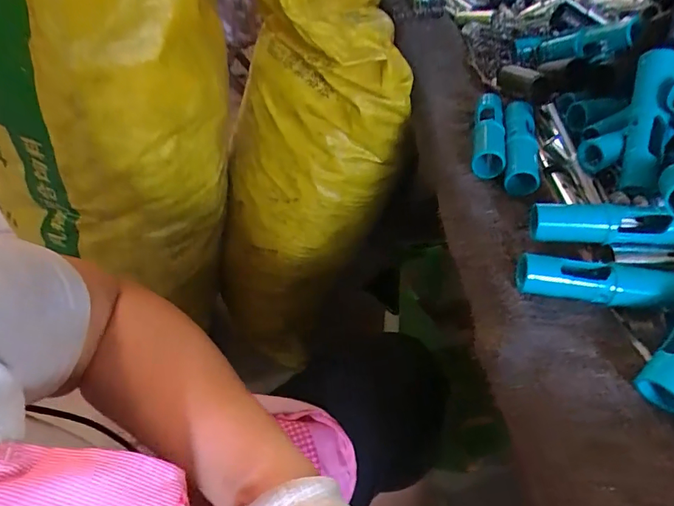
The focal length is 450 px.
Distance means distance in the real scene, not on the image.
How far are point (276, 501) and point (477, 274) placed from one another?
0.795 ft

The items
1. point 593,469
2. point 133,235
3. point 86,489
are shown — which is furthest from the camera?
point 133,235

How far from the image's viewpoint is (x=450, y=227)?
1.386 ft

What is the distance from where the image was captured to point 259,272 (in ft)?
2.65

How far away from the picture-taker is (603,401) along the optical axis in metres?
0.29

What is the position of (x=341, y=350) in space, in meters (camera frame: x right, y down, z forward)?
(0.006, 0.123, 0.577)

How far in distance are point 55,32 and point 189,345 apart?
0.35 metres

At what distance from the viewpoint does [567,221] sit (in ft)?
1.16

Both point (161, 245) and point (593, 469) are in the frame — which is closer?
point (593, 469)

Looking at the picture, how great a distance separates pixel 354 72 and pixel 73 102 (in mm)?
315

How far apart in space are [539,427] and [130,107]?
50.2cm

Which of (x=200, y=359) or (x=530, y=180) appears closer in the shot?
(x=200, y=359)

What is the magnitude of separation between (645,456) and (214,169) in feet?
2.00

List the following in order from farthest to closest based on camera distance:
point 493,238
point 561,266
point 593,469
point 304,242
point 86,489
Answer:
point 304,242 > point 493,238 > point 561,266 > point 593,469 > point 86,489

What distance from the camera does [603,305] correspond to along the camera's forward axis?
33.2 centimetres

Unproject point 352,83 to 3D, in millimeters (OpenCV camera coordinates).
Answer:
(19, -214, 574)

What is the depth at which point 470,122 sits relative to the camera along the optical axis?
49.9cm

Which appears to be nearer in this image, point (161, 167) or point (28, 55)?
point (28, 55)

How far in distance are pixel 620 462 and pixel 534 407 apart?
5.4 centimetres

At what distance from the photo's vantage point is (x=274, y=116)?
688mm

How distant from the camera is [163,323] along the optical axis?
330mm

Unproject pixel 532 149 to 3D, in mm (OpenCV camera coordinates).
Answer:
(188, -99, 436)

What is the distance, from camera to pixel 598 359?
0.31 meters
